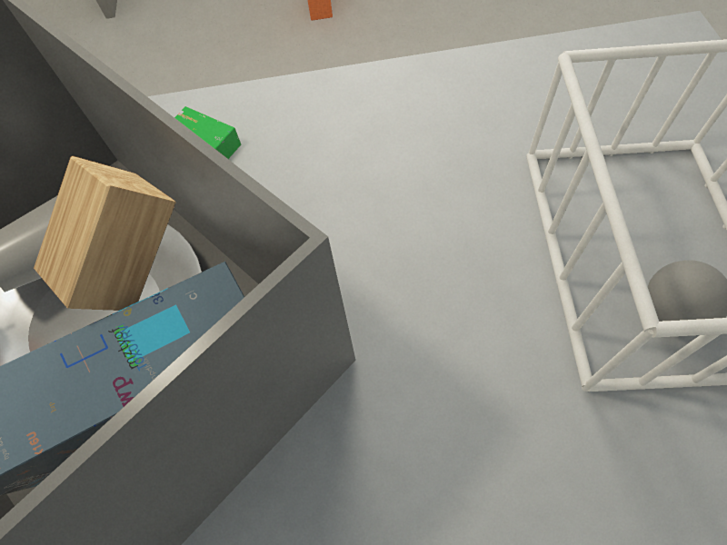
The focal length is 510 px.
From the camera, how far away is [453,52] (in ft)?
2.258

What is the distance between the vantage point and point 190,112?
2.036 feet

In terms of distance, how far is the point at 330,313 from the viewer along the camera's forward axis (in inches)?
14.59

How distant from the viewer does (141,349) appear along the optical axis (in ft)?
1.073

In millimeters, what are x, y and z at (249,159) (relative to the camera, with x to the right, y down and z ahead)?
(-138, -137, 619)

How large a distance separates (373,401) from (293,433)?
0.077 metres

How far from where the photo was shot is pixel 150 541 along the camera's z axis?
0.368 metres

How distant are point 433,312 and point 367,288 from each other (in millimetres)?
72

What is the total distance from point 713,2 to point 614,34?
1798 mm

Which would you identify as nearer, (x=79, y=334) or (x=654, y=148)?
(x=79, y=334)

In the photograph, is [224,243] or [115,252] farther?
[224,243]

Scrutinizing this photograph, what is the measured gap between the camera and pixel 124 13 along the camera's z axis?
85.36 inches

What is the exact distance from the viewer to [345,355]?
18.01 inches

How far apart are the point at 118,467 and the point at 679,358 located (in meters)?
0.390

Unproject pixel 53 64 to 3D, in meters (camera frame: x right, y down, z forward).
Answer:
(-0.295, -0.198, 0.486)

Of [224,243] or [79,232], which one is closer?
[79,232]

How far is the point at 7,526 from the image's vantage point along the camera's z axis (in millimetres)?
233
